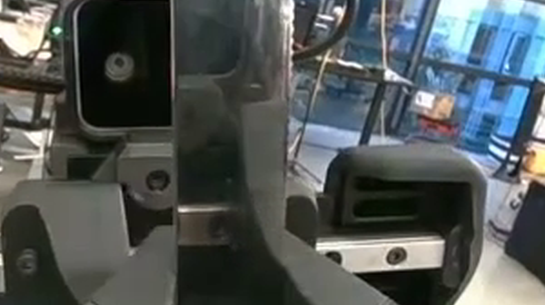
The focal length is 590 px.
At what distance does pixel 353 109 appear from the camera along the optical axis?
15.659 ft

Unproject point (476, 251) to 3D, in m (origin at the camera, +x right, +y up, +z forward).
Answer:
(0.060, -0.030, 0.190)

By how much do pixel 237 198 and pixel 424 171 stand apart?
106 mm

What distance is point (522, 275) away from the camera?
3.42 m

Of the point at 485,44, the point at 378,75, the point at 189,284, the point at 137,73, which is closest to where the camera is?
the point at 189,284

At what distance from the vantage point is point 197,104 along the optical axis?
8.6cm

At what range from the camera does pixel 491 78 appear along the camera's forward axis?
5.18 metres

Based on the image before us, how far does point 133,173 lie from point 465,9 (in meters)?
5.18

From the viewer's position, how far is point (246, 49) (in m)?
0.09

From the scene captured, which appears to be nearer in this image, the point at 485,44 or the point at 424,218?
the point at 424,218

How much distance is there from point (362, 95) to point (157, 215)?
15.268 ft

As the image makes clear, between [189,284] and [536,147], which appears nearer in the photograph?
[189,284]

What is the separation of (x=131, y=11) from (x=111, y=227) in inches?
2.58

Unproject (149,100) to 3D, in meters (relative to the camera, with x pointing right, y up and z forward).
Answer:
(-0.039, 0.016, 0.182)

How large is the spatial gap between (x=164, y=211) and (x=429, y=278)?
0.283 feet

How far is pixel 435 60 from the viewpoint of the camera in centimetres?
504.3

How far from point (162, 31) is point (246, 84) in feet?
0.31

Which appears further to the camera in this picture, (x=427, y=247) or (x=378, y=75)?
(x=378, y=75)

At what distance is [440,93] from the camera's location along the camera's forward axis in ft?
16.84

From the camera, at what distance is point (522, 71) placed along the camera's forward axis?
522.3 centimetres

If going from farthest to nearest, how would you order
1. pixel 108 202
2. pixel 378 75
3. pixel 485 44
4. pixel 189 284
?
pixel 485 44, pixel 378 75, pixel 108 202, pixel 189 284

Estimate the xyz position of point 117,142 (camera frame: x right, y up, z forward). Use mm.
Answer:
(-50, 3, 183)

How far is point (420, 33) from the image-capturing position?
4964 millimetres
